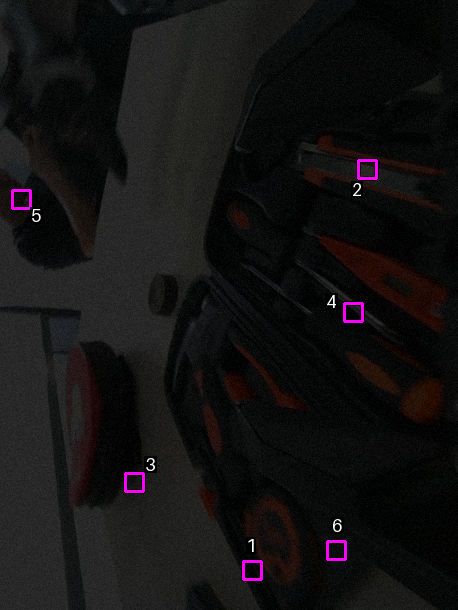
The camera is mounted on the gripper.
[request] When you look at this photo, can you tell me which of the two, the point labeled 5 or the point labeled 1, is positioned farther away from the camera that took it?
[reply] The point labeled 5.
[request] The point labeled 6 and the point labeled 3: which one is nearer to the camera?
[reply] The point labeled 6.
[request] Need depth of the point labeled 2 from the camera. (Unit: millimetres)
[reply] Approximately 193mm.
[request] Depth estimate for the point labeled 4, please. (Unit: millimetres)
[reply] Approximately 200mm.
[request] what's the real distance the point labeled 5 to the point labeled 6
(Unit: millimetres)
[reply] Approximately 1347mm.
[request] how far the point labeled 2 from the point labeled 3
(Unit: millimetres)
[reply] Approximately 500mm.
